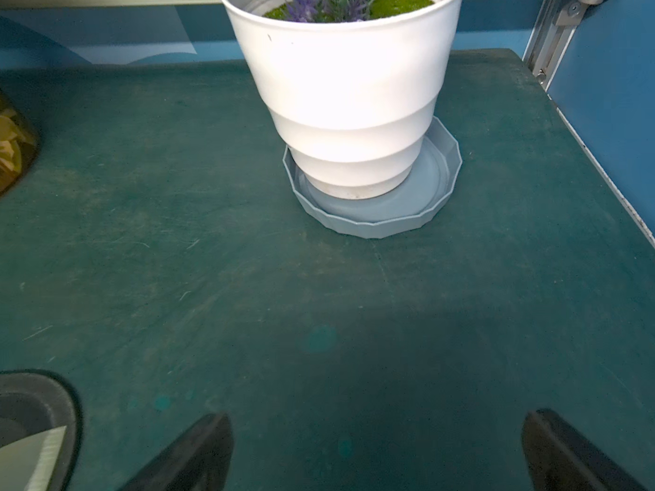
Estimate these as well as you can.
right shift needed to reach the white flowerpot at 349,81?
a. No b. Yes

a

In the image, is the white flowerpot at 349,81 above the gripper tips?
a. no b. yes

b

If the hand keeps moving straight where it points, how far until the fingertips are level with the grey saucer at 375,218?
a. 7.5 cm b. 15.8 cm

b

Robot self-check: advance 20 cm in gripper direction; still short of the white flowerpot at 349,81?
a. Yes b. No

b

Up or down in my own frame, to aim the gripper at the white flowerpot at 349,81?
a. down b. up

b

